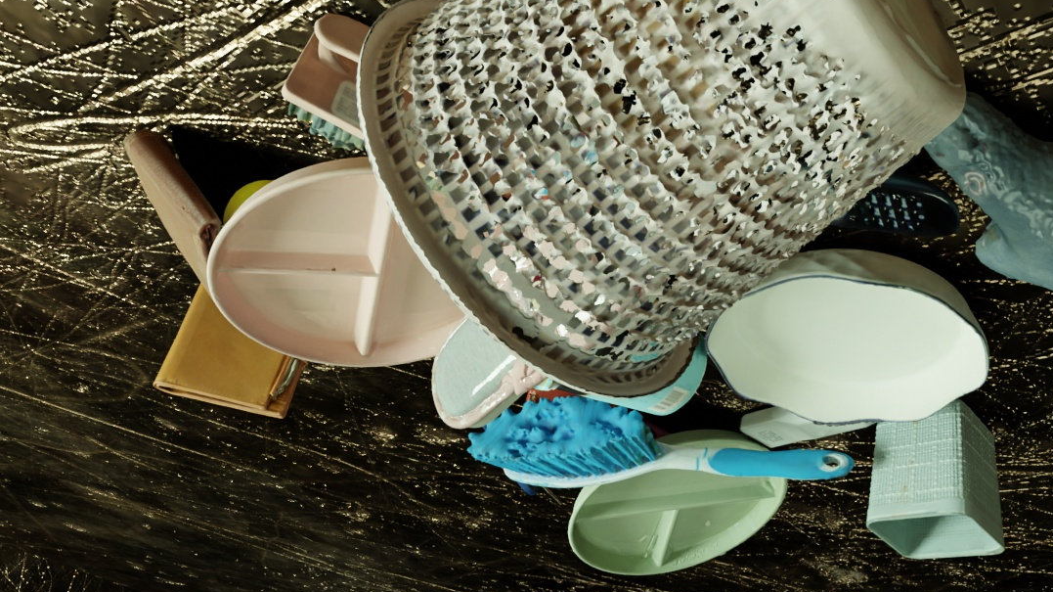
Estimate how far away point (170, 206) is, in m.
0.65
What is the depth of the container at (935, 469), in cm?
77.1
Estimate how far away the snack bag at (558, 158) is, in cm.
57.9
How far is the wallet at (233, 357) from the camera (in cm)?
75.2
